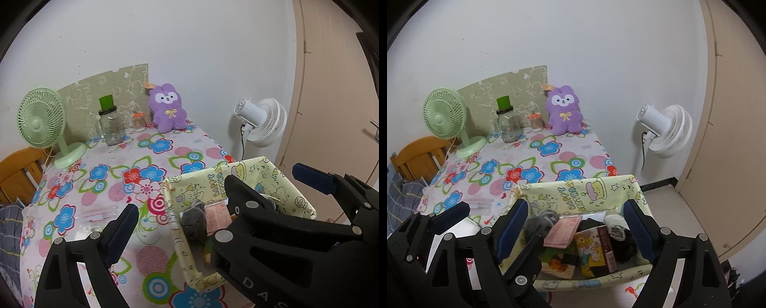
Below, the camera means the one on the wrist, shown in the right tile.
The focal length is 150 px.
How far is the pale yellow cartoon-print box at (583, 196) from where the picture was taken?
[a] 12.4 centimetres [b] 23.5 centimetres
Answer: b
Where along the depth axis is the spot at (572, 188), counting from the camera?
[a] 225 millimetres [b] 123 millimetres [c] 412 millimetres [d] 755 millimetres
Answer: a
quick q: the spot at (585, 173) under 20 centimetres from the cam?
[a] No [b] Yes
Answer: a
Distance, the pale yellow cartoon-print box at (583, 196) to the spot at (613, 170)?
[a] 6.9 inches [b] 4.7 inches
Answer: a
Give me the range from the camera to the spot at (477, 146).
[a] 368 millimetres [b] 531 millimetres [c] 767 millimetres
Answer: b
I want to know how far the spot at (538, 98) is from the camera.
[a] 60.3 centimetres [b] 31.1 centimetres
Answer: a
